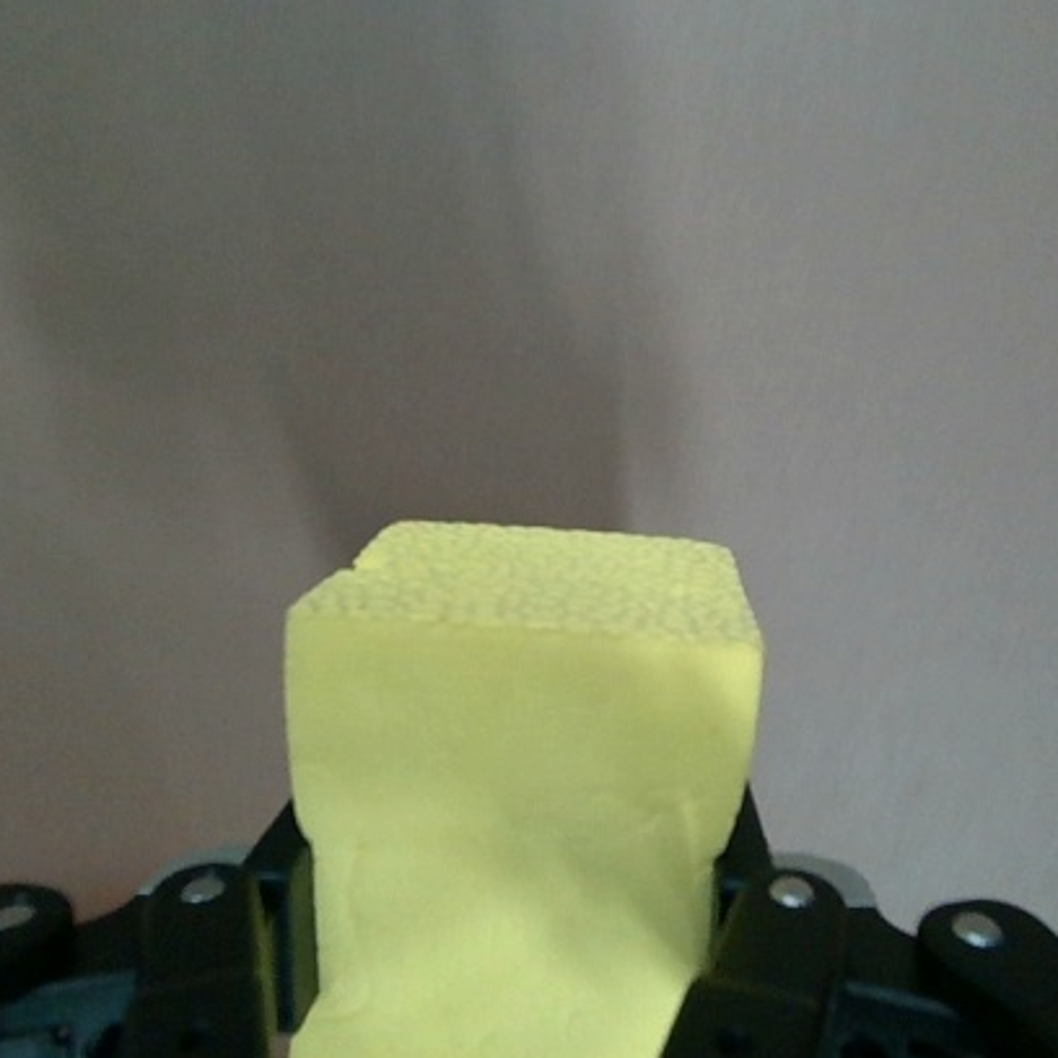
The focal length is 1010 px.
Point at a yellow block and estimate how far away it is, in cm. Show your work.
Location: (525, 704)
Edges: (294, 794), (740, 794)
Size in the image = 740 - 294 = 446 px
True size: about 5.5 cm
Depth = focal length * true size / size in the image = 1010 * 5.5 / 446 = 12.5 cm
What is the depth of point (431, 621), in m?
0.119
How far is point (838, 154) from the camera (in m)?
0.224
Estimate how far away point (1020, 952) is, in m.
0.104
